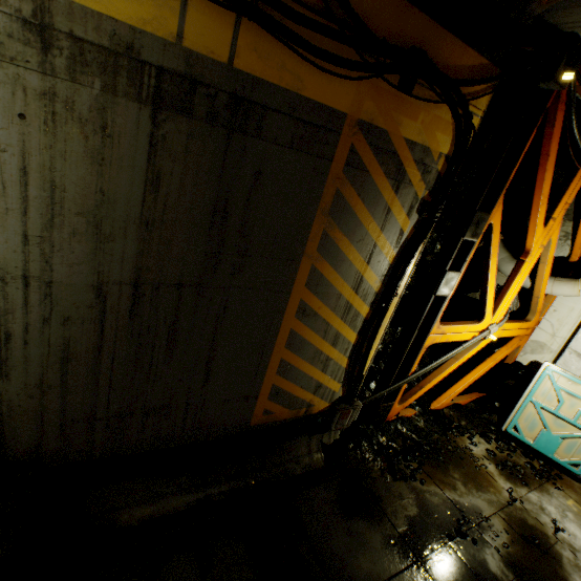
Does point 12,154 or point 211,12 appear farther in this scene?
point 211,12

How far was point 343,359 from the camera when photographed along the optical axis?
5.53 meters

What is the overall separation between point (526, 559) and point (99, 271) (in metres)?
7.64

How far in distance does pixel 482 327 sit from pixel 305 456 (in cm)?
475

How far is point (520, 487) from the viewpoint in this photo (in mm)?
7101

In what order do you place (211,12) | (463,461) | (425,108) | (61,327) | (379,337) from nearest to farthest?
1. (211,12)
2. (61,327)
3. (425,108)
4. (379,337)
5. (463,461)

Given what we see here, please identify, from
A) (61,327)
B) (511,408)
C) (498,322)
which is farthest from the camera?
(511,408)

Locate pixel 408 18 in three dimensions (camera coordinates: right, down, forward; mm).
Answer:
(1170, -2717, 3377)

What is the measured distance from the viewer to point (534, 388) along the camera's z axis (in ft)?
26.9

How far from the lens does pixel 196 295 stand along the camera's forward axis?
3.64 metres

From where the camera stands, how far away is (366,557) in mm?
4868

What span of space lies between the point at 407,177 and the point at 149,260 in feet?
10.8

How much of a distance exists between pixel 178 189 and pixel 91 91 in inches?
37.0

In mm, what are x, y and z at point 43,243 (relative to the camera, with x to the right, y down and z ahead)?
(-2061, -389, 2706)

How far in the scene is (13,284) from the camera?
2732mm

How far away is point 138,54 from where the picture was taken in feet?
8.05

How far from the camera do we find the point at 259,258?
3826mm

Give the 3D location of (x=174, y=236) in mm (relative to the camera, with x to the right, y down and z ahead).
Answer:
(-1136, -527, 3223)

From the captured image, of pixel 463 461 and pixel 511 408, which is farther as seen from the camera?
pixel 511 408

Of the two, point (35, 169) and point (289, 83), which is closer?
point (35, 169)

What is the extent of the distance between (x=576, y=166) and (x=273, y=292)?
21.1 ft

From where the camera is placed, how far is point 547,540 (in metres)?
6.10

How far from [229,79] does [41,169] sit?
1.67 meters
